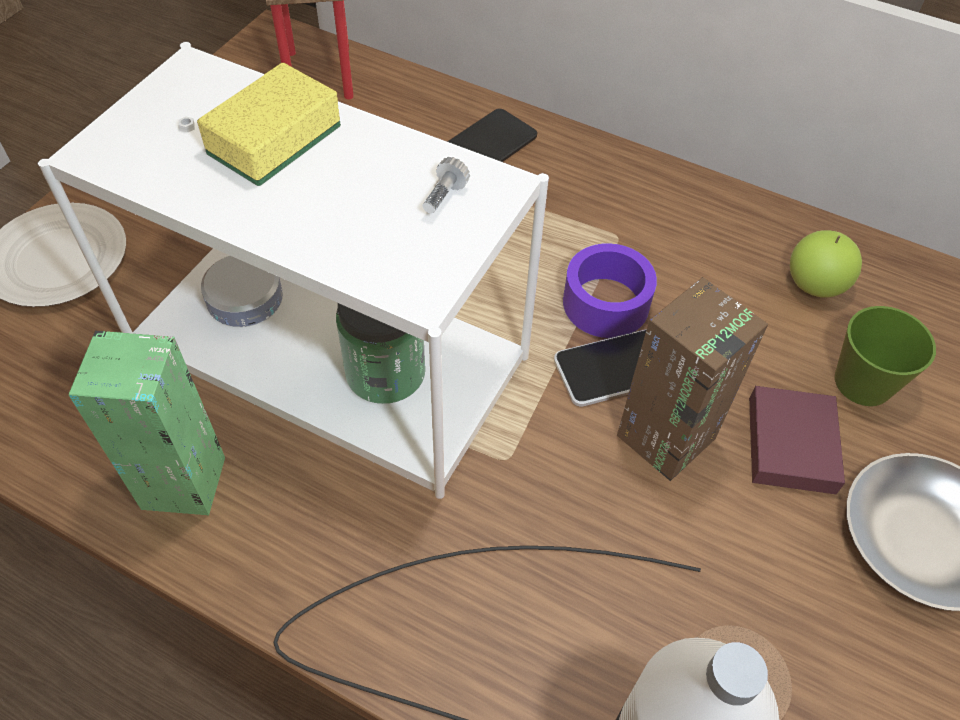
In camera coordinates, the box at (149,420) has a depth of 28.9 in.
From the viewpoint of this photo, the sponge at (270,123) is 29.8 in away.
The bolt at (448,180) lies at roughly 29.5 in from the camera.
